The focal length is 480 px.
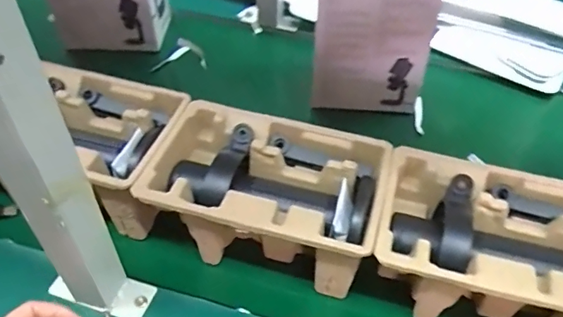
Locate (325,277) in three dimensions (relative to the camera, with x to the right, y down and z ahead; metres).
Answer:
(0.043, 0.116, 0.458)

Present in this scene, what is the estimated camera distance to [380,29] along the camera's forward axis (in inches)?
23.11

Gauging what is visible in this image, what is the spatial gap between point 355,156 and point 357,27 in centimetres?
18.1

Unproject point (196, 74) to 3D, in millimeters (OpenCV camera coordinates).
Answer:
(-139, -136, 790)

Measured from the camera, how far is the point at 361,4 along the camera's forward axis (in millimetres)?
558

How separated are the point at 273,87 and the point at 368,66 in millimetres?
243

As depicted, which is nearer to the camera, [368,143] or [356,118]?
[368,143]

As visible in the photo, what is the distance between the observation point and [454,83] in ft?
2.479

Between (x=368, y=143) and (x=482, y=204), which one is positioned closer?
(x=482, y=204)

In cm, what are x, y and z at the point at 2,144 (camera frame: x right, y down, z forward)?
(-18.0, -0.9, 31.6)

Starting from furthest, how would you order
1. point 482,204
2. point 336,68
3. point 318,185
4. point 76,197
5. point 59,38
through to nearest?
1. point 59,38
2. point 336,68
3. point 318,185
4. point 482,204
5. point 76,197

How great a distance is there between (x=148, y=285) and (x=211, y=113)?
0.626 ft

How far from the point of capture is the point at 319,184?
0.488 m

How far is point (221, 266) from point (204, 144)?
13.8 cm

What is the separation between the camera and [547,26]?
2.556 feet

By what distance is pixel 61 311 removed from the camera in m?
0.428

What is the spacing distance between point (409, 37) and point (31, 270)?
50.6 centimetres

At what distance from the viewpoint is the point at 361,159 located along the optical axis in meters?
0.499

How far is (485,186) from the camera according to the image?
0.465 metres

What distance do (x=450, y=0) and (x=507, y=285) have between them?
54.0 centimetres

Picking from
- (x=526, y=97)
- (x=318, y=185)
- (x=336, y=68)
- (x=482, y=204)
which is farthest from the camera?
(x=526, y=97)

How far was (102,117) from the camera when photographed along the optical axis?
55.6cm

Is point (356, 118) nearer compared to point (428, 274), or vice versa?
point (428, 274)
